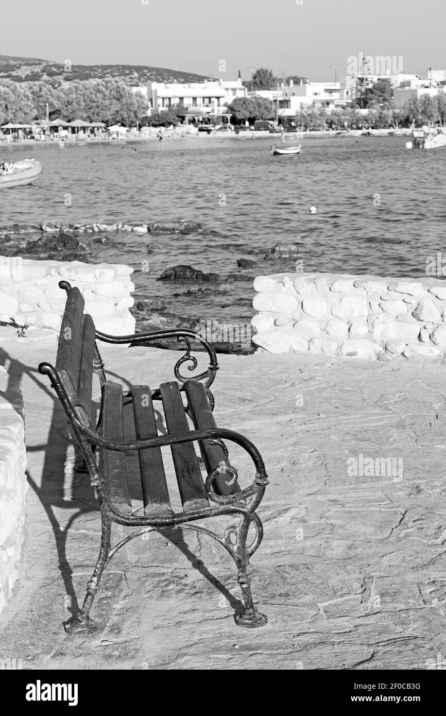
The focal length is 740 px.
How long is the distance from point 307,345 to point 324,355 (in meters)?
0.19

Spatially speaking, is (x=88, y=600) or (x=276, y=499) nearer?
(x=88, y=600)

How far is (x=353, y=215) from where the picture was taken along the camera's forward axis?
31.9m

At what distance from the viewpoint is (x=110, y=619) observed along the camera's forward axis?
307 cm

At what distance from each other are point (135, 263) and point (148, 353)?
48.9 feet

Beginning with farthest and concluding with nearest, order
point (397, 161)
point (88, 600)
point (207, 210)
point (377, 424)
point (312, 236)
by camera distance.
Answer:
point (397, 161), point (207, 210), point (312, 236), point (377, 424), point (88, 600)

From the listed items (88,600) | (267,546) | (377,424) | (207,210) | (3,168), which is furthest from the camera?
(3,168)

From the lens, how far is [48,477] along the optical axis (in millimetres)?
4441

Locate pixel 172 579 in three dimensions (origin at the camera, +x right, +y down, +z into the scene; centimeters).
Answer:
(-23, 101, 336)

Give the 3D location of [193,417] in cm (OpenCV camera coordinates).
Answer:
(-16, 32, 404)

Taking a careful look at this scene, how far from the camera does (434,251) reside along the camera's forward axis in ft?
76.5

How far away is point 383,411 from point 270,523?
1.84m

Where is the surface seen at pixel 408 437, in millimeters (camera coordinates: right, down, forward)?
(1236, 526, 4926)

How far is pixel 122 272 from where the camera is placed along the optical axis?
773 cm

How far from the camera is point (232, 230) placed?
91.6ft

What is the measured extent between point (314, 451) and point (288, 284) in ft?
8.32

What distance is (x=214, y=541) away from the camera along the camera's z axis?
3.73m

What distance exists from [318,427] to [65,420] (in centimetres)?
180

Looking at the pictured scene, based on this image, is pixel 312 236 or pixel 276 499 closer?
pixel 276 499

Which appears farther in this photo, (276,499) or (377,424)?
(377,424)

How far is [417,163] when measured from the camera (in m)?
67.2

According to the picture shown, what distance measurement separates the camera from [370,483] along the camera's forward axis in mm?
4305

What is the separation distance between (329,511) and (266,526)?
1.27ft
